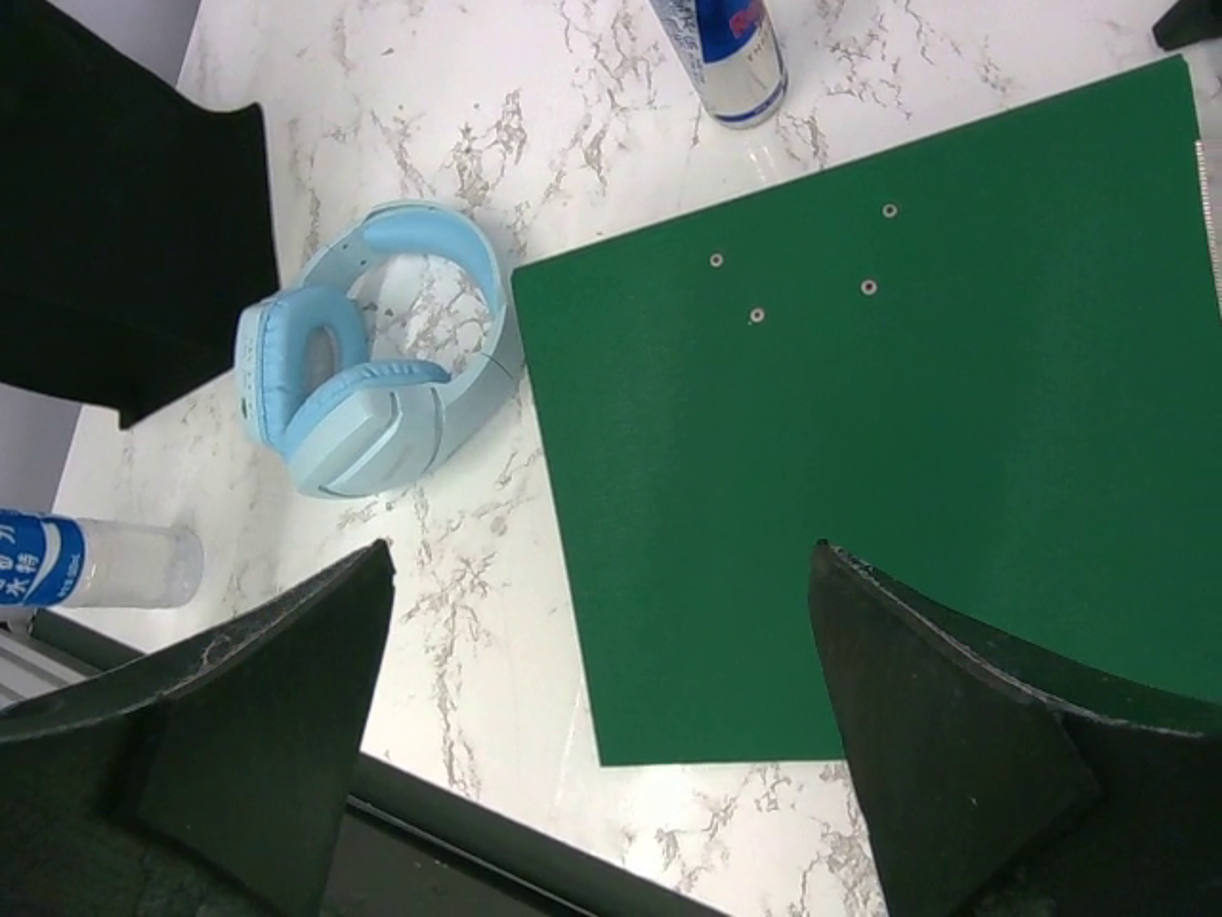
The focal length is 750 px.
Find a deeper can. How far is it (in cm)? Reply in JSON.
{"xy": [722, 39], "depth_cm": 38.8}
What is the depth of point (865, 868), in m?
0.36
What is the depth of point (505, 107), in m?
0.55
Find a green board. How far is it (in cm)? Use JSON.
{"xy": [995, 425], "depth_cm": 32.9}
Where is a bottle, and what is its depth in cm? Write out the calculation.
Location: (65, 562)
Edge pixels: (102, 522), (102, 606)
Apparent span = 606 − 522 = 84 px
True span ≈ 6.2 cm
Distance = focal length × true span ÷ apparent span = 750 × 6.2 ÷ 84 = 55.4 cm
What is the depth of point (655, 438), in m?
0.39
